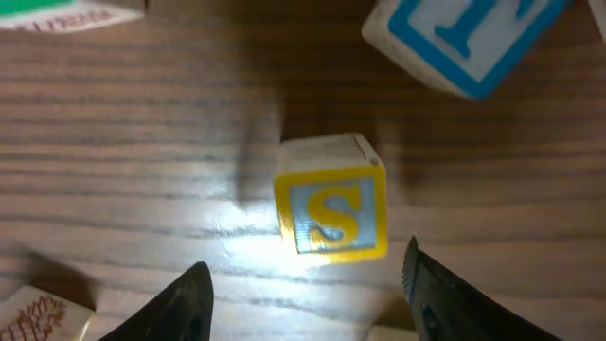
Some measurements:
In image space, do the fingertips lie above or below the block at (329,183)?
below
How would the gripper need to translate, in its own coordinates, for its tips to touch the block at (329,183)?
right by 0.8 cm / up by 3.4 cm / forward by 0.0 cm
